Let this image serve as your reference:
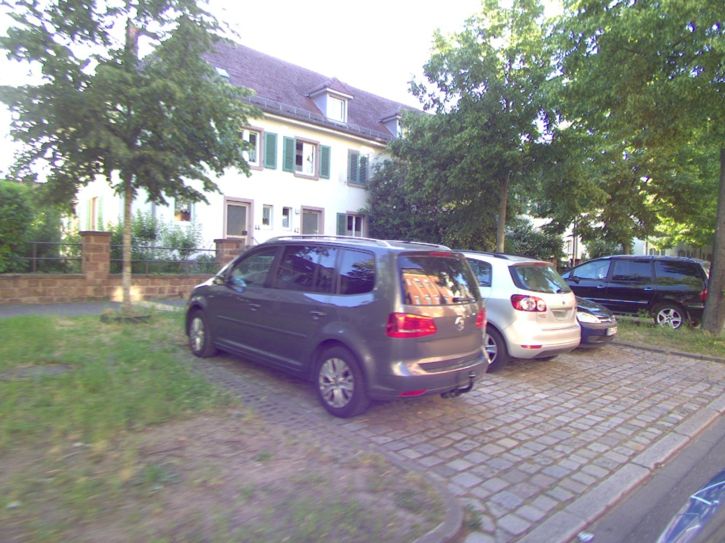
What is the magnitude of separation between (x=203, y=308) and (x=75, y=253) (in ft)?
20.3

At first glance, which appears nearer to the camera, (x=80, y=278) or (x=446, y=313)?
(x=446, y=313)

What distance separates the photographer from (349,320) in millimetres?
4303

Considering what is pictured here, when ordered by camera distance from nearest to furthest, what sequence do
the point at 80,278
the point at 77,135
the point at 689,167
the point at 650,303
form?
the point at 77,135 → the point at 80,278 → the point at 650,303 → the point at 689,167

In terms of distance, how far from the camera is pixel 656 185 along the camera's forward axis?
20926mm

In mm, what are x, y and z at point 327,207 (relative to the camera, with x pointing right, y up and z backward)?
(-1524, 2679, -20098)

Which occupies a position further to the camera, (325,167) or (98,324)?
(325,167)

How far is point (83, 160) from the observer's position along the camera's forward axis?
6226 millimetres

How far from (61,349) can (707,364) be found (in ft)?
30.8

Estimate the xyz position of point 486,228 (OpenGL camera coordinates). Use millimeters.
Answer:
(4935, 1642, -19140)

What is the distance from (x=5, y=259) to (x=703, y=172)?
25525 mm

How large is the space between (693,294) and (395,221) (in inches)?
401

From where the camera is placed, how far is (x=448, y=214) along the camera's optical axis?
1818 cm

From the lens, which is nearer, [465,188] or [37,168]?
[37,168]

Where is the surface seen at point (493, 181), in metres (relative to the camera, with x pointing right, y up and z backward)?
(4.46, 2.98, -16.42)

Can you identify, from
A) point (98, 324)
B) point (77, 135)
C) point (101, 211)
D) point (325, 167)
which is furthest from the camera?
point (325, 167)

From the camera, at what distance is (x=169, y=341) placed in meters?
6.49

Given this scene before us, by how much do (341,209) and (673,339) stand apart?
1375cm

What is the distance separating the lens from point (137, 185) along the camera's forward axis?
7.40 m

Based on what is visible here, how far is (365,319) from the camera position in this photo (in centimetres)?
420

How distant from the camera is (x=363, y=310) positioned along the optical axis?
423 cm

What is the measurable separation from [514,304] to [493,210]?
13.0 metres

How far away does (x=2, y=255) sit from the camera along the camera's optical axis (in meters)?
9.20
